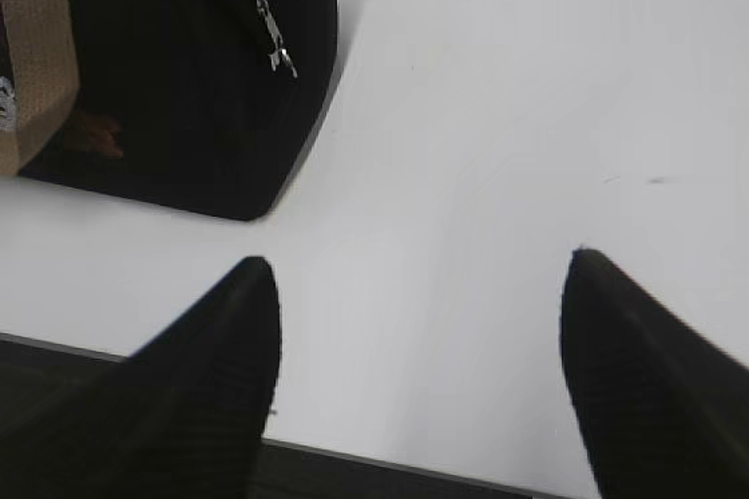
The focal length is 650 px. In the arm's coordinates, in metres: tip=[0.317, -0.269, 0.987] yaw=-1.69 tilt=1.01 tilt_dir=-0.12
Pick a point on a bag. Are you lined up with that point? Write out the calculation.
Bag: pixel (173, 35)
Where the gripper would land if it went straight down: (416, 486)
Gap right in the image ~ -0.104 m
Gap up in the image ~ 0.160 m
Image right, in the arm's axes = (cos(yaw), sin(yaw)) = (cos(-1.69), sin(-1.69)) = (-0.119, -0.993)
Image up, in the arm's axes = (-sin(yaw), cos(yaw)) = (0.993, -0.119)
Move = gap right * image right + gap up * image up = -0.104 * (-0.119, -0.993) + 0.160 * (0.993, -0.119) = (0.171, 0.084) m
Target = tip + move = (0.317, -0.269) + (0.171, 0.084) = (0.488, -0.185) m
Length of the move = sqrt(0.171**2 + 0.084**2) = 0.191 m
Lined up (within 0.02 m)? 0.191 >= 0.02, so no
